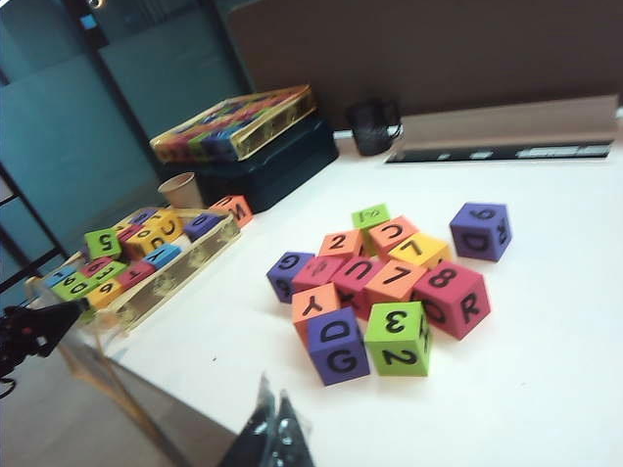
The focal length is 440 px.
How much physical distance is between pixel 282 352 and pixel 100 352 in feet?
1.028

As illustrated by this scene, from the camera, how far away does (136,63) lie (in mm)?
3018

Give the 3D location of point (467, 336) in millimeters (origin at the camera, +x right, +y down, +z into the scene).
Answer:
(156, 102, 444)

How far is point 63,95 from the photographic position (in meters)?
2.739

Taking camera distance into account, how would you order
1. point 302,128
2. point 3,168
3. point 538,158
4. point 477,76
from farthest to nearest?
1. point 3,168
2. point 302,128
3. point 477,76
4. point 538,158

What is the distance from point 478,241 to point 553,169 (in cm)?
22.0

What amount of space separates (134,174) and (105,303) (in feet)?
8.695

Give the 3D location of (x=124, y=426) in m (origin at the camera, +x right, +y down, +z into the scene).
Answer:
(-0.675, 0.699, 1.632)

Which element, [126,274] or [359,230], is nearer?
[359,230]

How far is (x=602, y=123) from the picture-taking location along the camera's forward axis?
0.672 meters

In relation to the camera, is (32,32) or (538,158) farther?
(32,32)

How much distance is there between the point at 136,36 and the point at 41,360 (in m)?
2.098

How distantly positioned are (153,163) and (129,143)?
20.4cm

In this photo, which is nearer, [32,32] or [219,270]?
[219,270]

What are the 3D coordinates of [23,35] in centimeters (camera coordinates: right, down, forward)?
(-164.3, -113.1, 255.6)

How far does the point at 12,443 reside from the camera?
1778 mm

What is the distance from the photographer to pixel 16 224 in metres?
2.619

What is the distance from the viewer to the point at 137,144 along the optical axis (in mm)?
3107

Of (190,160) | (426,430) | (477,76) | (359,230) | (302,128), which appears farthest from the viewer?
(190,160)

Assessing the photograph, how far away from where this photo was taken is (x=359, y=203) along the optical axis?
2.507ft

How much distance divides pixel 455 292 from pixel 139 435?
1.502 m

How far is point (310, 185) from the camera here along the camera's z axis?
0.901 metres

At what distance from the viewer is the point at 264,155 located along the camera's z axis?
0.879m
